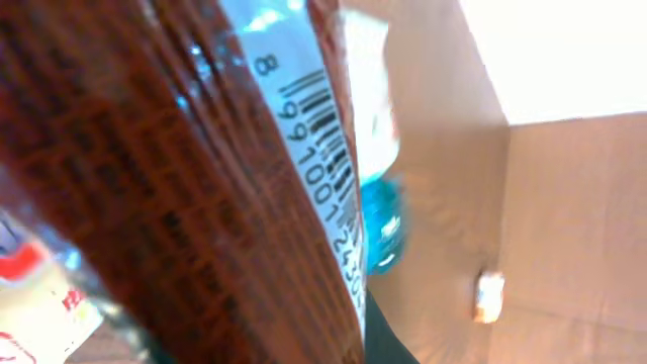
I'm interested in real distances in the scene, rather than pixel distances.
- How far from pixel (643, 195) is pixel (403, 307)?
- 575 mm.
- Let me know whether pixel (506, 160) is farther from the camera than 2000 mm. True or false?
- False.
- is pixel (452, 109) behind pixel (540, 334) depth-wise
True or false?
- False.
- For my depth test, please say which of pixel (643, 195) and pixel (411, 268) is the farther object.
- Pixel (643, 195).
